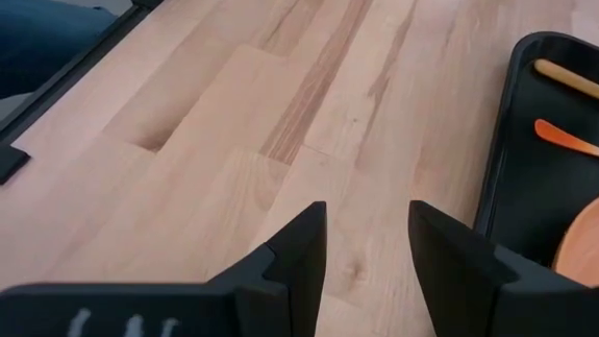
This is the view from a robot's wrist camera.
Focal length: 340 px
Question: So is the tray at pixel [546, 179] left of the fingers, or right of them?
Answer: Right

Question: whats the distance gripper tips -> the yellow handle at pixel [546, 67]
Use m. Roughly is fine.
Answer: Approximately 0.33 metres

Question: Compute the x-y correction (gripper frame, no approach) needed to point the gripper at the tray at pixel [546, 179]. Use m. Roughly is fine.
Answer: 0.17 metres to the right / 0.06 metres down

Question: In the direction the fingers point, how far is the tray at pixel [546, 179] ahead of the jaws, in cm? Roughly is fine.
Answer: Approximately 17 centimetres

